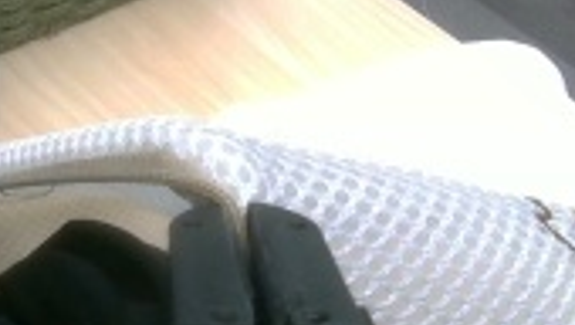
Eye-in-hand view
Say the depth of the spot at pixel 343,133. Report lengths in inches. 14.8 inches
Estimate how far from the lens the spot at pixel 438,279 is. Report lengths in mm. 162 millimeters
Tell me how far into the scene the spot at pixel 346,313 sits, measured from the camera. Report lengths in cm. 8.0 centimeters
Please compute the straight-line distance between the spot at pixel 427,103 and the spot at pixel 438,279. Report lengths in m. 0.261 meters
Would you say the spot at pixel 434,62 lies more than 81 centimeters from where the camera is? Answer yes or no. No
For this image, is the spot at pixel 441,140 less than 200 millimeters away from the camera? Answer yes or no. No
